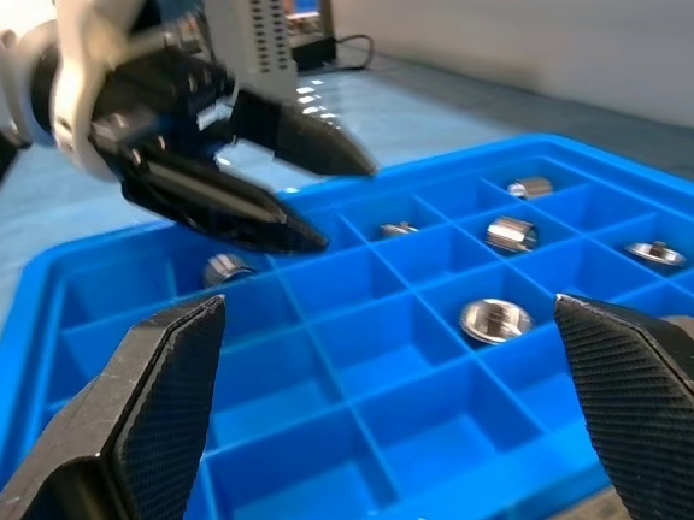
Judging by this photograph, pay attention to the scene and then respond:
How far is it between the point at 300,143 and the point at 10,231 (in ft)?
1.127

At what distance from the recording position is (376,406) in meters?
0.185

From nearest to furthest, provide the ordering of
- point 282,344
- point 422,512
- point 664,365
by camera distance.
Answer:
point 664,365 < point 422,512 < point 282,344

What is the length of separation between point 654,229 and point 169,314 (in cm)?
29.4

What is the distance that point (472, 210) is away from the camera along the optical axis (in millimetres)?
346

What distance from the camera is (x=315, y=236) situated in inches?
7.13

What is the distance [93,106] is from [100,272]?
0.382 feet

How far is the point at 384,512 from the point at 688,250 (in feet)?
0.786

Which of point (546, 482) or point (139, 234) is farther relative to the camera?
point (139, 234)

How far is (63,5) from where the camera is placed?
163mm

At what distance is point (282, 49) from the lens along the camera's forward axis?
0.698 metres

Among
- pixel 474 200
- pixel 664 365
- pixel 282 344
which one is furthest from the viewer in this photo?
pixel 474 200

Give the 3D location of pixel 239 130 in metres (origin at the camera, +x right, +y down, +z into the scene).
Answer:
(-0.053, -0.064, 0.233)

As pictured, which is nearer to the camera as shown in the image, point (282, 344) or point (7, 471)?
point (7, 471)

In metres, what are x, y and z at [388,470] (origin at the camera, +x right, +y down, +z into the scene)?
(0.014, 0.072, 0.164)

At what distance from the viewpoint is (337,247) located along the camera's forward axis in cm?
30.7

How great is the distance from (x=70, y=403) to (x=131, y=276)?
0.734 feet

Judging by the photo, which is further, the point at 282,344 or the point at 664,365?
the point at 282,344

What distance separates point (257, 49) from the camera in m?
0.675

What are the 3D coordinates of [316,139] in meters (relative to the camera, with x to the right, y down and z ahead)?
(-0.014, -0.056, 0.219)

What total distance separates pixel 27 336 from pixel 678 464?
0.222m

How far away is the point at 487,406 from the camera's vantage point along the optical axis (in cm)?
19.6

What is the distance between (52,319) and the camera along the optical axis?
22.0cm
